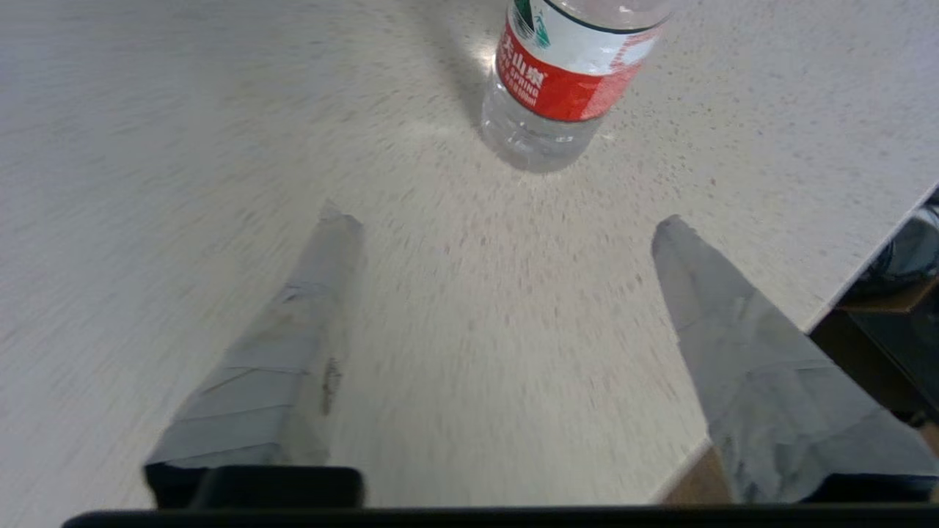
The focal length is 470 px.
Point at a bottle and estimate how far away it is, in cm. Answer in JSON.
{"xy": [575, 42], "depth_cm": 16.9}
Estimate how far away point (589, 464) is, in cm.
23.8
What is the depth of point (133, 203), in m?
0.245
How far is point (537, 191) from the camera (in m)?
0.273
